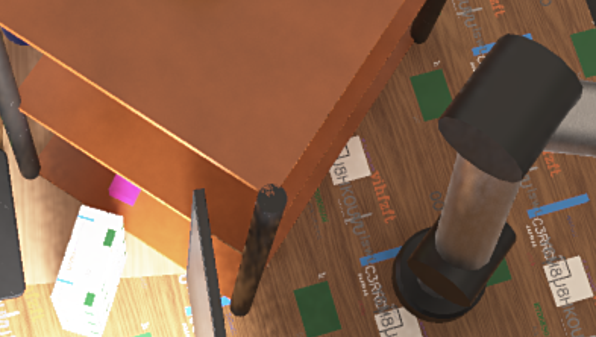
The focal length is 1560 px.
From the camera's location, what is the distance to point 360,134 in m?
1.625

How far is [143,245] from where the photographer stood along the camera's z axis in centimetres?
157.8

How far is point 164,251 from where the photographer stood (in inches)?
61.83

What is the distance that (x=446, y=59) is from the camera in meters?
1.654

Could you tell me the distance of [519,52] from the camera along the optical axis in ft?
3.528

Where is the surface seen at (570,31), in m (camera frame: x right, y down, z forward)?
(0.295, -0.148, 1.674)

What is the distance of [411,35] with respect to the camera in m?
1.646

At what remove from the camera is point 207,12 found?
1.144m

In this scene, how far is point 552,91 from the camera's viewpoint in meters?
1.070

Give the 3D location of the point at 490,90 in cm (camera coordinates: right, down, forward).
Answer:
(13.2, -5.3, 106.7)

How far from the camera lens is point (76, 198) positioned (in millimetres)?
1576
